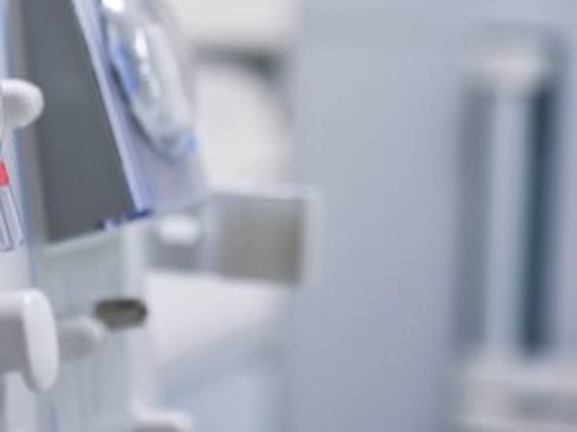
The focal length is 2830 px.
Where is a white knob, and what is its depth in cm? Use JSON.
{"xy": [22, 336], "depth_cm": 122.7}
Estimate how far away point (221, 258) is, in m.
1.560
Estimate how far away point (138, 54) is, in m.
1.332
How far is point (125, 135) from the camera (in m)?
1.306
